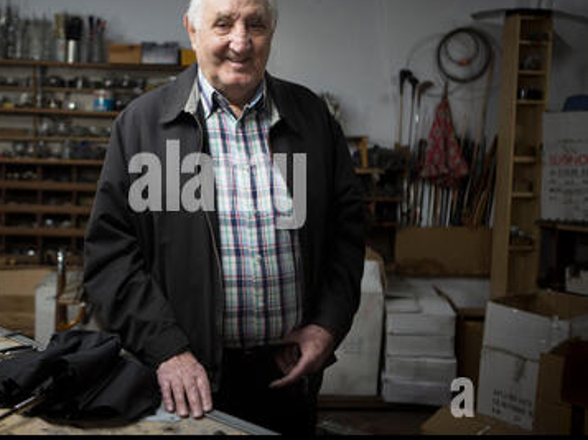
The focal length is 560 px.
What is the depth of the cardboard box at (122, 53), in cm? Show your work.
Edge pixels: (107, 53), (141, 53)
True span ≈ 27.2 cm
Span in pixels = 141 − 107 = 34 px
Depth = focal length × true span ÷ span in pixels = 560 × 27.2 ÷ 34 = 448.0 cm
